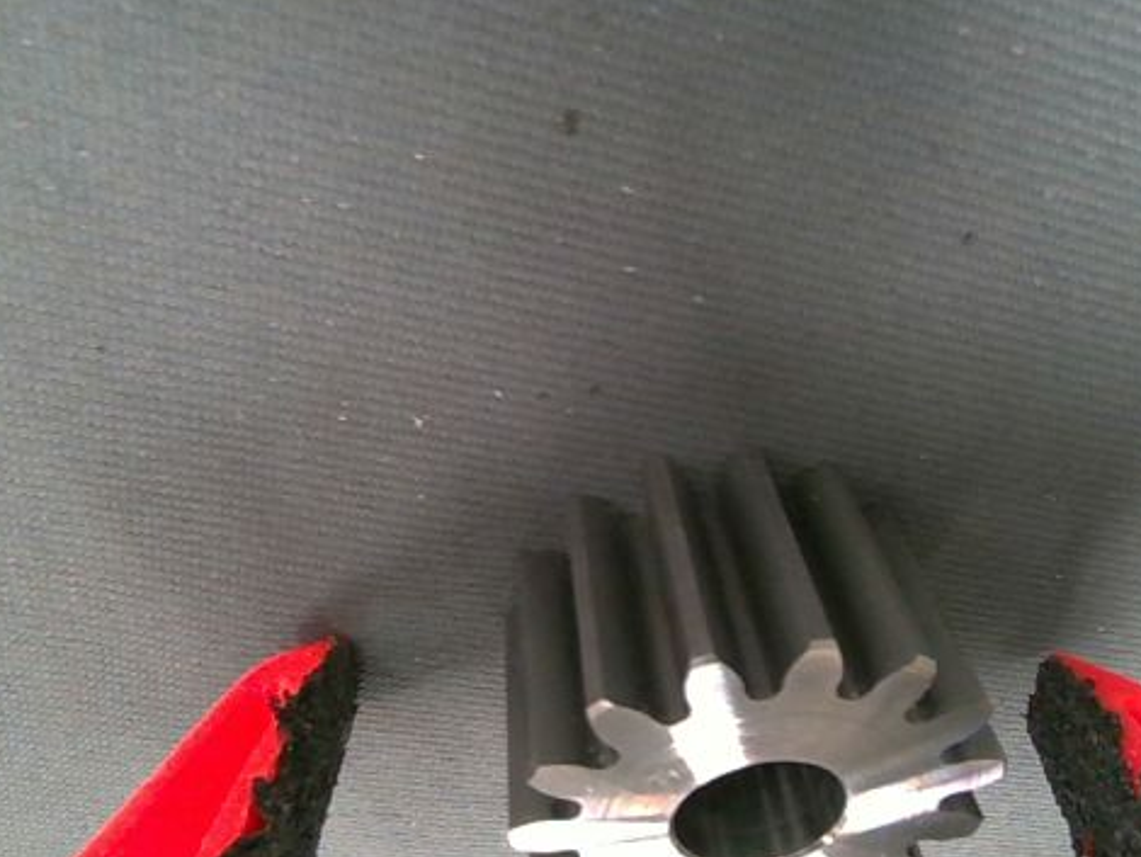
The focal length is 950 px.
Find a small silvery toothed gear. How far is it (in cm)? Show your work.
Location: (748, 707)
Opposite edges: (510, 710), (978, 684)
Size in pixels = sqrt((978 - 510)^2 + (710 - 684)^2) = 469 px
Physical size: about 3.7 cm
Distance from the camera = focal length * physical size / size in pixels = 950 * 3.7 / 469 = 7.5 cm
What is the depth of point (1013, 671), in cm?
10.9
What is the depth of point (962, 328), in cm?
8.1
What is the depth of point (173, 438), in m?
0.079
